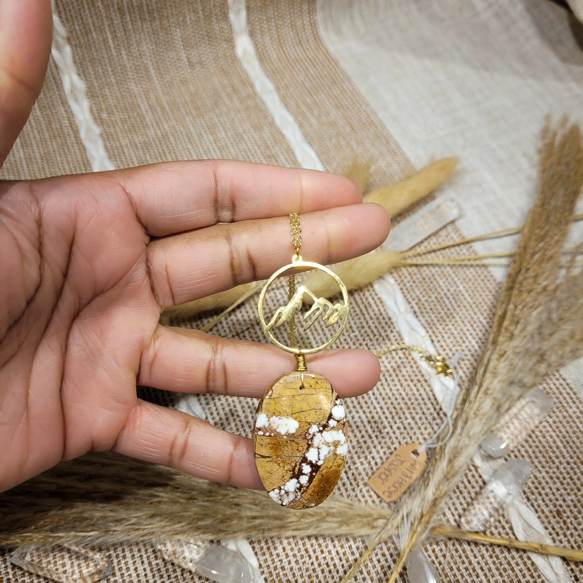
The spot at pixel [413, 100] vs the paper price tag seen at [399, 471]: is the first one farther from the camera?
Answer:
Yep.
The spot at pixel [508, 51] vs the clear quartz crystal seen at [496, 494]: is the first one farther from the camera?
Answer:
Yep.
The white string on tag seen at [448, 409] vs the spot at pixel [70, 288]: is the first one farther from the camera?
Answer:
Yep.
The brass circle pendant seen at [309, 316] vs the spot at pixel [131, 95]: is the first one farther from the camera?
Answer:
Nope.
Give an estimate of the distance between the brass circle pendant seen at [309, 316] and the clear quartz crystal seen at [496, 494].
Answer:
It's about 8 cm.
